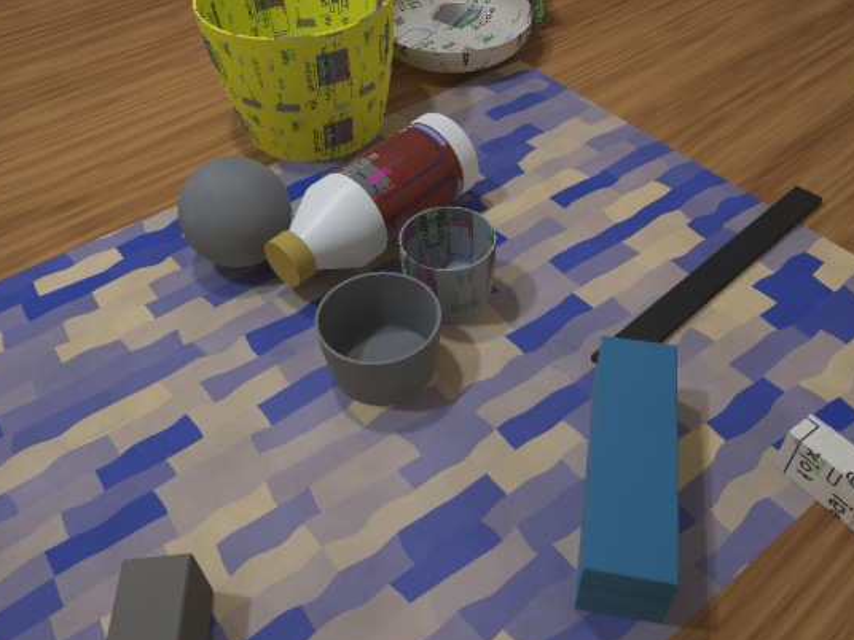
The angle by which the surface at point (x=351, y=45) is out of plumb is 3 degrees.
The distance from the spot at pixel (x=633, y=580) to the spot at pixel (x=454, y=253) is 22.8 centimetres.
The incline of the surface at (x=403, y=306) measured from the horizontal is 83 degrees.
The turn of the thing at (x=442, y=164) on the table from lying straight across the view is 47 degrees.
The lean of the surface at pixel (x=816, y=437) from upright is 89 degrees.
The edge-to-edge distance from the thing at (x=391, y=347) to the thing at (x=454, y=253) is 0.4 centimetres.
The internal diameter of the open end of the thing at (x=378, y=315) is 6.1 centimetres.
